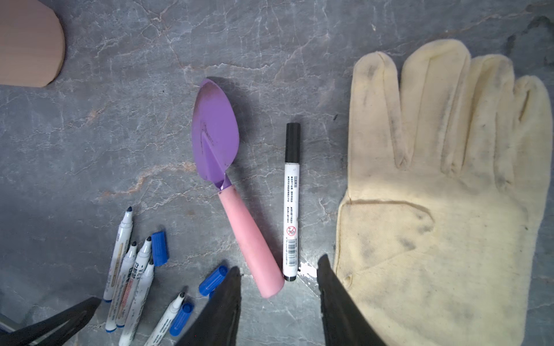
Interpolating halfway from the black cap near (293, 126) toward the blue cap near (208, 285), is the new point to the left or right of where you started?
left

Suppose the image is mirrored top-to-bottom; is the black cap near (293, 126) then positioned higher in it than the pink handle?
no

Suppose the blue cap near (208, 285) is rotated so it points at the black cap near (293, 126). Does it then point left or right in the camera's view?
right

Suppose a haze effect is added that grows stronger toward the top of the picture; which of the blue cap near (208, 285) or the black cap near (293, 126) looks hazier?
the black cap

